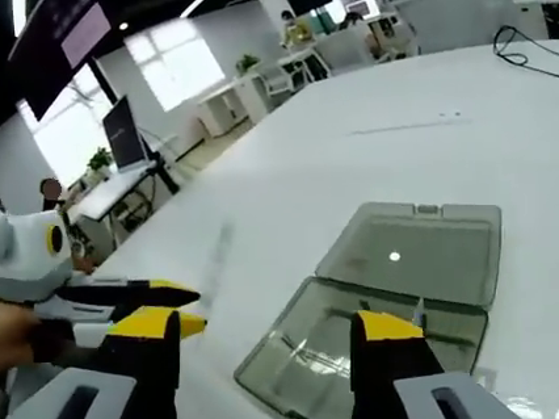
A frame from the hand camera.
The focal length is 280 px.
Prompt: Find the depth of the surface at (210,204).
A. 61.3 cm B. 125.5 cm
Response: A. 61.3 cm

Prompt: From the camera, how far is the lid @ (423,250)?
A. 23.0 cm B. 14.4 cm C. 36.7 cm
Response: A. 23.0 cm

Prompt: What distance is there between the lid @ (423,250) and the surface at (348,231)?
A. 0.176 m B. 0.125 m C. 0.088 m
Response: C. 0.088 m

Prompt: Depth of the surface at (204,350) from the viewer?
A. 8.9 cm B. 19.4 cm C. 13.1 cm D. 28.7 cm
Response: D. 28.7 cm

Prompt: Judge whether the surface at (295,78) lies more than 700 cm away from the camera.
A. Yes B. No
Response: B. No

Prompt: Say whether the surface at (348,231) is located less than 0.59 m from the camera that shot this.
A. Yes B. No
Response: A. Yes

